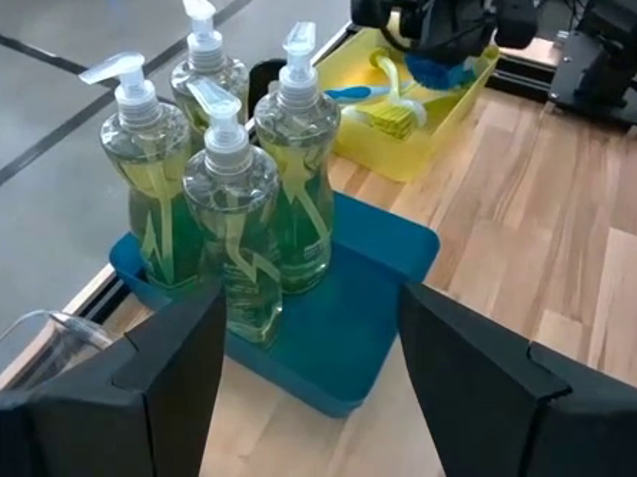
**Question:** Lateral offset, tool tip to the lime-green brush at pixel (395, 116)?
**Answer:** right by 11.8 cm

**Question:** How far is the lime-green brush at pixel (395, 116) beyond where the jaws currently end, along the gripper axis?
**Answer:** approximately 42.9 cm

